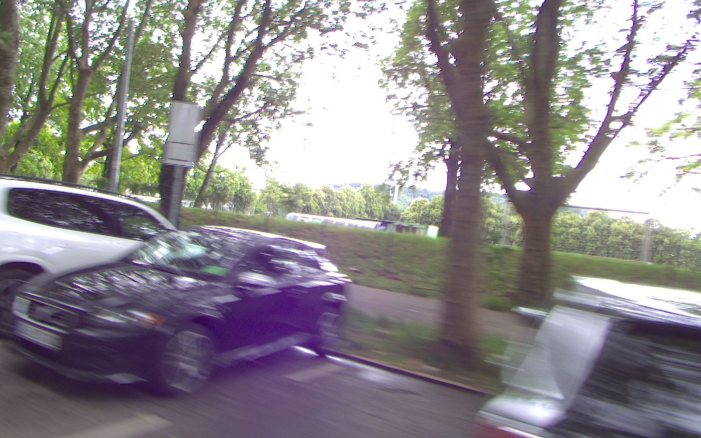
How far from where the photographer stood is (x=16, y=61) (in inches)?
526

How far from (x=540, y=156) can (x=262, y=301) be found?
396 inches

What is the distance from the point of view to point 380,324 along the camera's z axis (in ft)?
27.4

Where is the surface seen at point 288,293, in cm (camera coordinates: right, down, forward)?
(-67, 78, 527)

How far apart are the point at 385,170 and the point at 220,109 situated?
717 inches

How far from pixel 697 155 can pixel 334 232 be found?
16876 mm

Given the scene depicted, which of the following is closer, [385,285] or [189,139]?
[189,139]

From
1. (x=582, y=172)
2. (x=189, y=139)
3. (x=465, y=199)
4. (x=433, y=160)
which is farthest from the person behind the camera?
(x=433, y=160)

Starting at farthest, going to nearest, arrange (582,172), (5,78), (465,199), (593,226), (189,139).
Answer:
1. (593,226)
2. (5,78)
3. (582,172)
4. (189,139)
5. (465,199)

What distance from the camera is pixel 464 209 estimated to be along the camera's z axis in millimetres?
6621

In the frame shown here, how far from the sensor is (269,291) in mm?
4955

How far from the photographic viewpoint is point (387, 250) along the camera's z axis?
19402 millimetres

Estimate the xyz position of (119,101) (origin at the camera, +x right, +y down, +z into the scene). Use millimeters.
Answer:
(-12000, -5872, 24977)

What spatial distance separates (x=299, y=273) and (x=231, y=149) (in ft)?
120

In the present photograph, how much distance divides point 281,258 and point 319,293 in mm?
1492

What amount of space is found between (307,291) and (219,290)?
4.59ft

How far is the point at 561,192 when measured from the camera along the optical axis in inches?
499

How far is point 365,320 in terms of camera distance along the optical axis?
8329mm

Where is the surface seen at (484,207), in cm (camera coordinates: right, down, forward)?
(177, -15, 663)

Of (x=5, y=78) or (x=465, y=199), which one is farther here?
(x=5, y=78)

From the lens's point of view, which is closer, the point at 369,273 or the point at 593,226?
the point at 369,273

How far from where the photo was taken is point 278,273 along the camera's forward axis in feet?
19.1

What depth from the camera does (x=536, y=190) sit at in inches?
506
